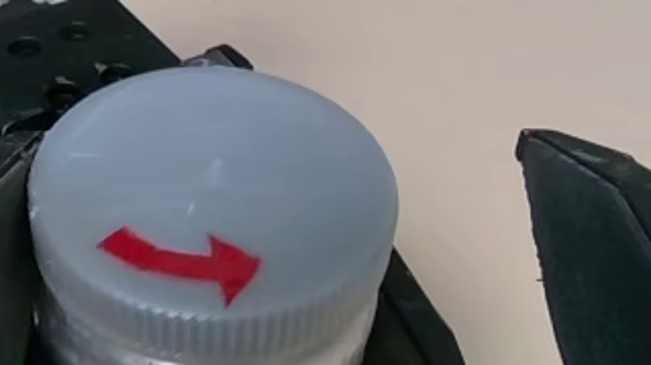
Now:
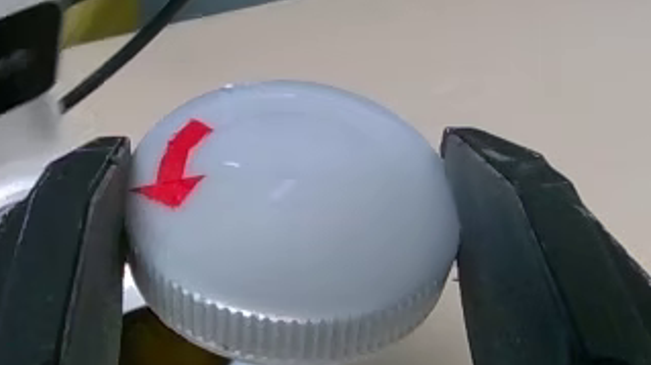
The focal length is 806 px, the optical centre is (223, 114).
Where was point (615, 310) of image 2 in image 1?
on the gripper
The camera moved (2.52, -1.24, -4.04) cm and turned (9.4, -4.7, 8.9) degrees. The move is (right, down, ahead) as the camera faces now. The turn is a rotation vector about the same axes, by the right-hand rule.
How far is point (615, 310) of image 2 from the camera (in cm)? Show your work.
In image 1: it moves with the camera, so can't triangulate
Depth ~ 8.2 cm
